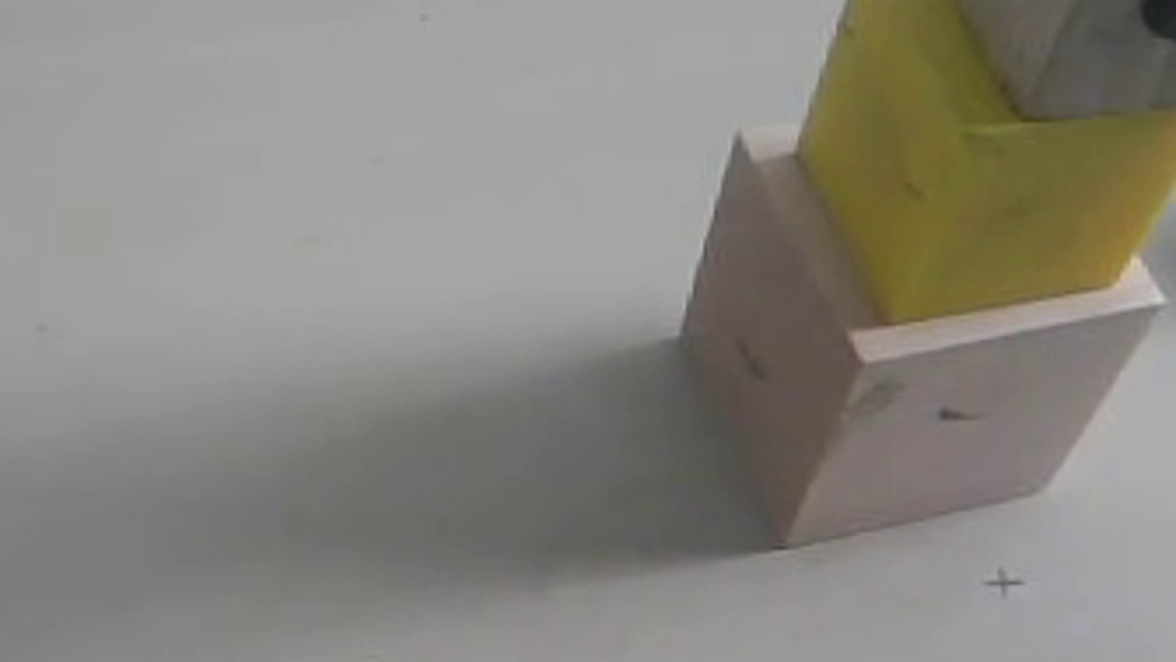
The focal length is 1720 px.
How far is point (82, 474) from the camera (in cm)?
47.2
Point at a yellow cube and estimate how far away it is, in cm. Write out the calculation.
Position in the image: (971, 204)
Edges: (824, 82), (1131, 258)
Size in pixels = sqrt((1131 - 824)^2 + (258 - 82)^2) = 354 px
Real size: about 8.2 cm
Distance = focal length * real size / size in pixels = 1720 * 8.2 / 354 = 39.8 cm
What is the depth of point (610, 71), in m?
0.568
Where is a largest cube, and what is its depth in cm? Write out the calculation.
Position in the image: (869, 425)
Edges: (692, 302), (1072, 445)
Size in pixels = sqrt((1072 - 692)^2 + (445 - 302)^2) = 406 px
Real size: about 10.7 cm
Distance = focal length * real size / size in pixels = 1720 * 10.7 / 406 = 45.3 cm
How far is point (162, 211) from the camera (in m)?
0.527
